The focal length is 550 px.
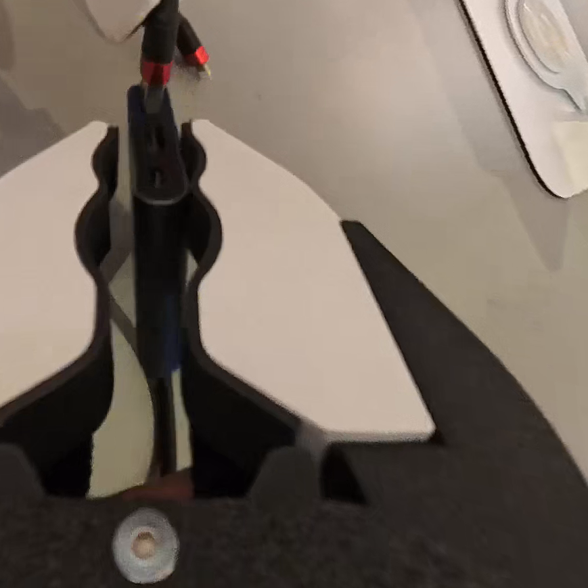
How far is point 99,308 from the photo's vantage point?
0.246 ft

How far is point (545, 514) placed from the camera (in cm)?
7.0

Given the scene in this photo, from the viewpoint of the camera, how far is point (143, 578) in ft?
0.184

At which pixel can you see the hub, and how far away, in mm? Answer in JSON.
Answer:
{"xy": [155, 194], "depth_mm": 100}

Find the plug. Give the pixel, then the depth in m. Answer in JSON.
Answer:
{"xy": [154, 67], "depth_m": 0.117}

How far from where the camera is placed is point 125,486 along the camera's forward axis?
0.541ft

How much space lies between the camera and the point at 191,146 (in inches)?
4.44

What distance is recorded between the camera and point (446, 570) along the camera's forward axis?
0.060 metres
